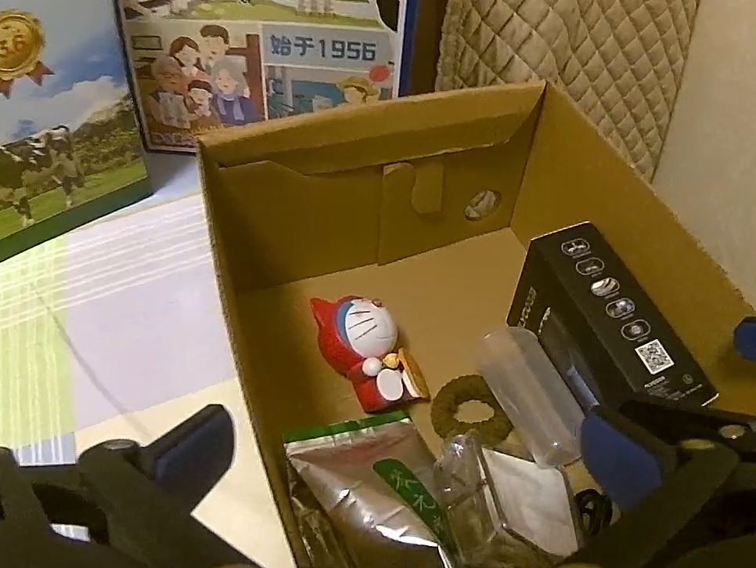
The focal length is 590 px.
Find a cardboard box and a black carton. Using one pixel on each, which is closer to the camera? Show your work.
Cardboard box: at (332, 204), depth: about 34.6 cm
Black carton: at (602, 332), depth: about 28.0 cm
Comparison: 28.0 < 34.6
Answer: black carton
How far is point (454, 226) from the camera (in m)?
0.406
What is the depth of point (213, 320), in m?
0.364
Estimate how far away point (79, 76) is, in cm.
32.6
